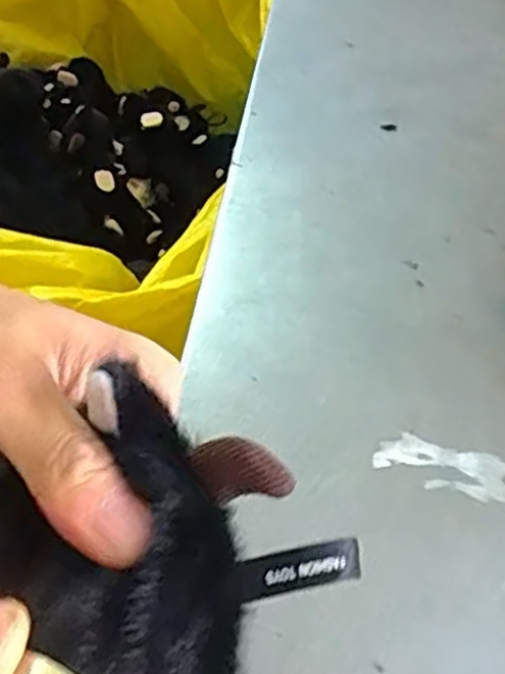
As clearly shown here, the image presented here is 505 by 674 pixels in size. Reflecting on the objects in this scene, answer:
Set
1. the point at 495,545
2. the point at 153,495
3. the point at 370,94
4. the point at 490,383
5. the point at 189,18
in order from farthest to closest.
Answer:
1. the point at 189,18
2. the point at 370,94
3. the point at 490,383
4. the point at 495,545
5. the point at 153,495

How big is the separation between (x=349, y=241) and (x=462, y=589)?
20.7 cm

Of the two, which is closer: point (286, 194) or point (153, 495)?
point (153, 495)

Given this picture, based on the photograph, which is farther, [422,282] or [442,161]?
[442,161]

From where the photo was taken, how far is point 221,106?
94.1cm

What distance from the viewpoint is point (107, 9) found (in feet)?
3.085

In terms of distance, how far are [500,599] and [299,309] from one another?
173mm

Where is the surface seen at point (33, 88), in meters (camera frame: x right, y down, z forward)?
(-0.247, -0.281, 0.797)

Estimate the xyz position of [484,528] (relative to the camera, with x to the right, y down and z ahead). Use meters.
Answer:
(0.108, 0.088, 0.338)

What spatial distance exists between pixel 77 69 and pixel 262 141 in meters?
0.446

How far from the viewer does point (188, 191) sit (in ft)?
2.907

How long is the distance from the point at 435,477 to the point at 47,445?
217 mm

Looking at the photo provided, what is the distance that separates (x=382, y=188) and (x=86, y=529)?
13.25 inches

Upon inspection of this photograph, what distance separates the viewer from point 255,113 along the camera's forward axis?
48.6cm

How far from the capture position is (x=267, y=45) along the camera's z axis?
0.540 m

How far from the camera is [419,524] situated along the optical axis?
338mm

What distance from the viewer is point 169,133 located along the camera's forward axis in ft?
2.933

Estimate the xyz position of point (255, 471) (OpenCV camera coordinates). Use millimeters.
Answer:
(1, 33, 182)

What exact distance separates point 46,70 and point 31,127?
8.5 centimetres

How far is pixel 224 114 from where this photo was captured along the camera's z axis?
949 millimetres

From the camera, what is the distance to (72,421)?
195 millimetres

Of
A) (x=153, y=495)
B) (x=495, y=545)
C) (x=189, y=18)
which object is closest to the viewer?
(x=153, y=495)

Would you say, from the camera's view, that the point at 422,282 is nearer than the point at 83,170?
Yes
